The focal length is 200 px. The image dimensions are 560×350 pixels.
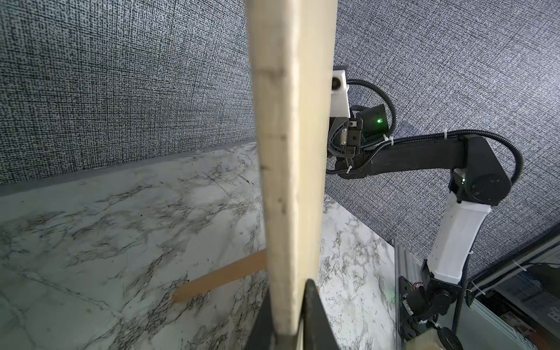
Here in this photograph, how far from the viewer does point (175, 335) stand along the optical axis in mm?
274

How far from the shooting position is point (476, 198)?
1.199 ft

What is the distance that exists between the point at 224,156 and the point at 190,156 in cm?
10.9

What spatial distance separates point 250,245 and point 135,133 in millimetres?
366

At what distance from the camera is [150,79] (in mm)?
423

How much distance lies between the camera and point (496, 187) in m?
0.352

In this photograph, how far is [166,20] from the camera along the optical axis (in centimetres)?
38.4

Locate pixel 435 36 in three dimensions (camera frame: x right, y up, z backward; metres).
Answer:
(0.444, 0.398, -0.581)

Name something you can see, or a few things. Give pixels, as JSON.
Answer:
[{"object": "large pale rectangular plywood board", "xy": [290, 152]}]

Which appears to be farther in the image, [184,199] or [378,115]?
[184,199]

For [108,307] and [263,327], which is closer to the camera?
[263,327]

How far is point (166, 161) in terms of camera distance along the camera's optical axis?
50.8 cm

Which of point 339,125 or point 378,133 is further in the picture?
point 378,133

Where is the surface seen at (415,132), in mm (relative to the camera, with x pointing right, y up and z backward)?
(445, 149, -673)

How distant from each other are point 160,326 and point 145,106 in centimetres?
41.5

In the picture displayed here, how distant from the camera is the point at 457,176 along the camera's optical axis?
1.263 feet

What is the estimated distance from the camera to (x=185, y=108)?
53.5cm

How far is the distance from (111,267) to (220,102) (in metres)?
0.489
